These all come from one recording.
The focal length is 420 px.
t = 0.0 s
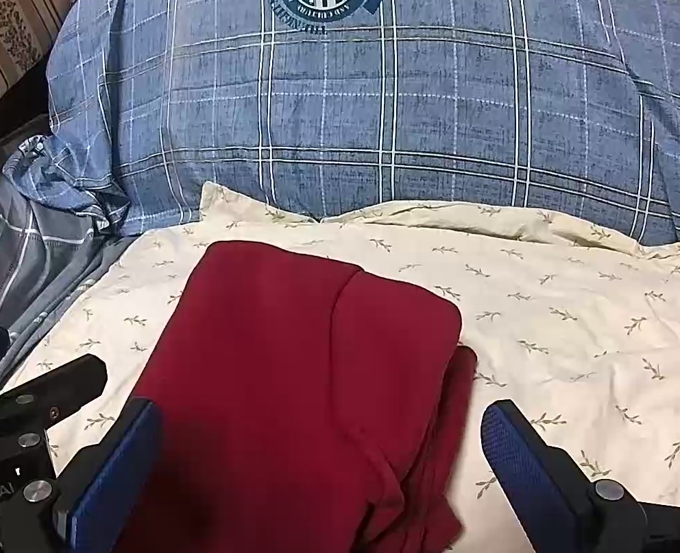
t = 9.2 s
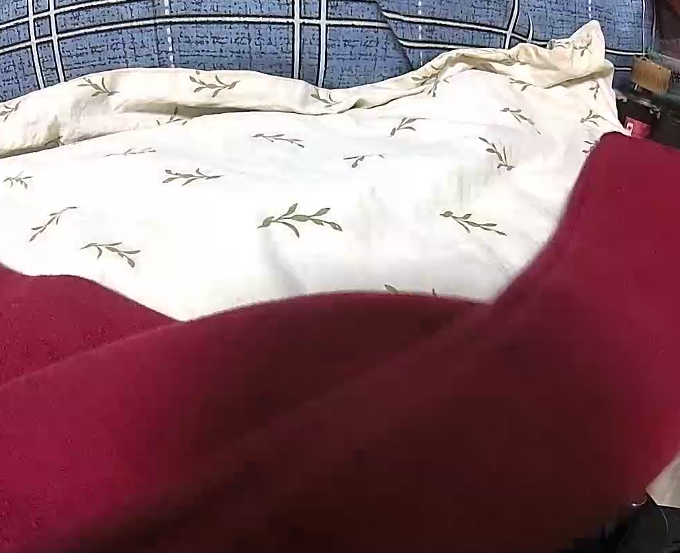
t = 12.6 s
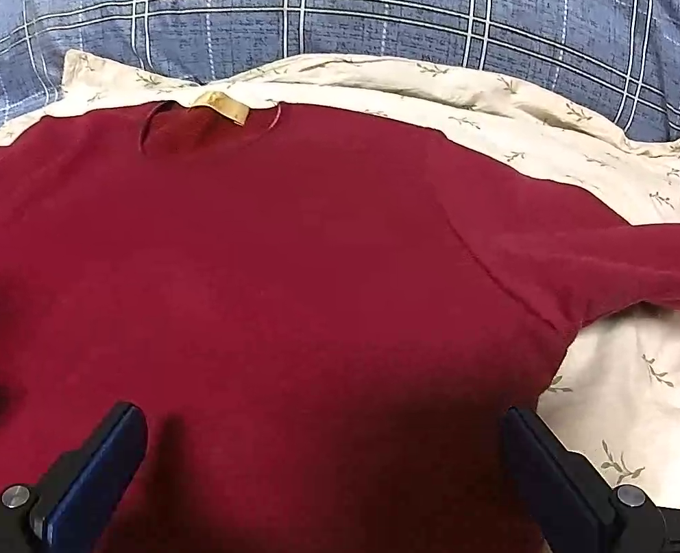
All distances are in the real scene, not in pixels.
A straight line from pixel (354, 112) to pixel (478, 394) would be 22 centimeters long.
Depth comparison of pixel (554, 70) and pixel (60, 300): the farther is pixel (554, 70).
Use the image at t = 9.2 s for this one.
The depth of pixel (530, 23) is 23 centimeters.
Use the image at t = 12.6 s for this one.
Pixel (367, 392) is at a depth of 13 centimeters.
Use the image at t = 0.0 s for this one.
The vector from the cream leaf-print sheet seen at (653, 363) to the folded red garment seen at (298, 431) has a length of 27 centimeters.
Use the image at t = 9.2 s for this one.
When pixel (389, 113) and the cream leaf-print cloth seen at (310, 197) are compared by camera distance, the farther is pixel (389, 113).
